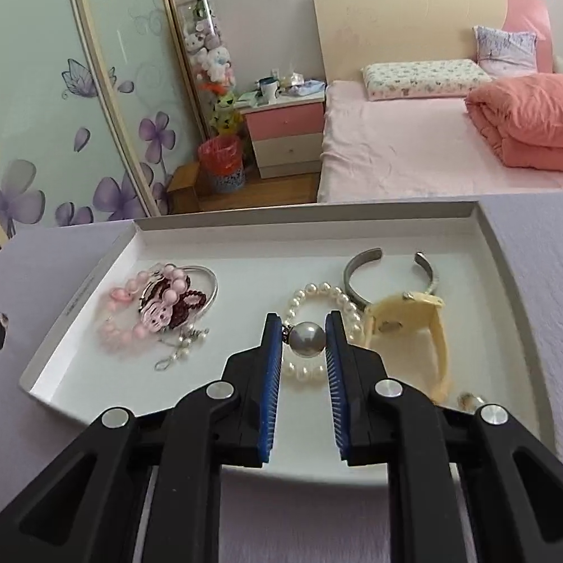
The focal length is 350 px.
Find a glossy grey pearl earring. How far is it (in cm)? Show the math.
Position in the image: (308, 339)
Opposite edges: (306, 321), (306, 358)
Apparent size = 358 - 321 = 37 px
Physical size ≈ 1.3 cm
Depth = focal length · physical size / apparent size = 350 · 1.3 / 37 = 12.3 cm
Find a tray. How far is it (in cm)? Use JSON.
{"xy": [518, 298], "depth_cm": 17.2}
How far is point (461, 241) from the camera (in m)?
0.257
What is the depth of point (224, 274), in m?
0.282
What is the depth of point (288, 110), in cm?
176.4
